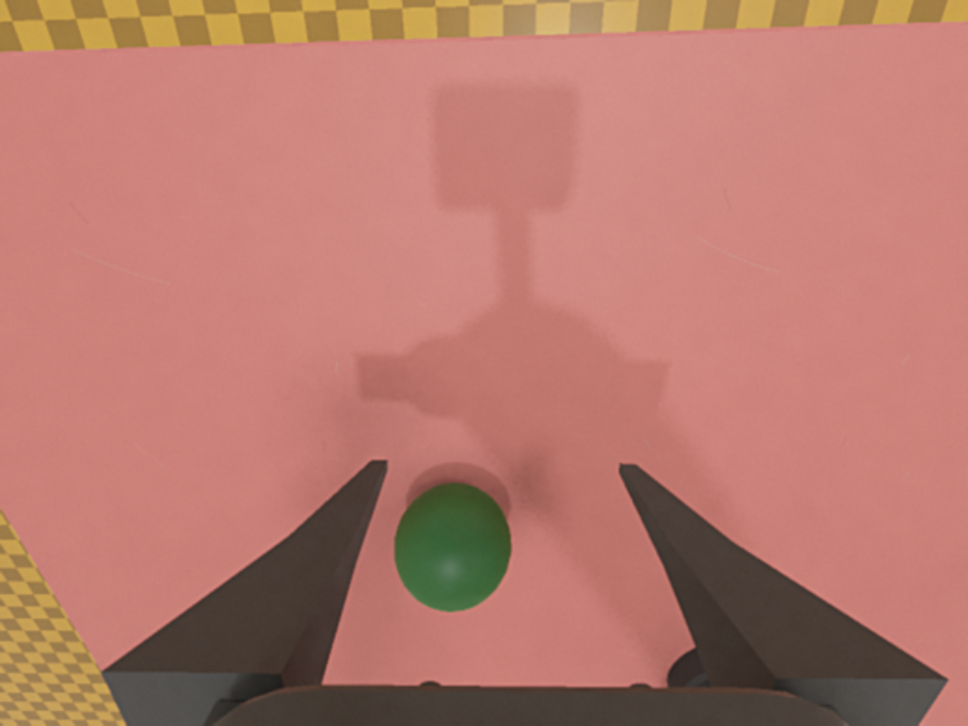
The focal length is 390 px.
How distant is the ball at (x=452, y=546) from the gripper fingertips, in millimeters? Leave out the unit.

71

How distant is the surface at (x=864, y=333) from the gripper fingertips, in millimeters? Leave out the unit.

210

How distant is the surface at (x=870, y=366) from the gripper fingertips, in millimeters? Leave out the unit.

217

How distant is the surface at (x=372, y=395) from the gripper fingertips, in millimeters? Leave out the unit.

107

